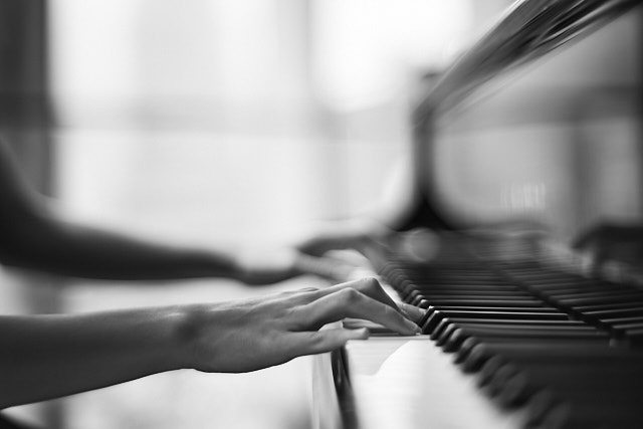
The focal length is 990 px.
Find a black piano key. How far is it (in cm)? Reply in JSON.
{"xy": [513, 334], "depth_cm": 55.3}
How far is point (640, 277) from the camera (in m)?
0.715
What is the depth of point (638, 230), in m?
0.760
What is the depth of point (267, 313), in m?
0.583
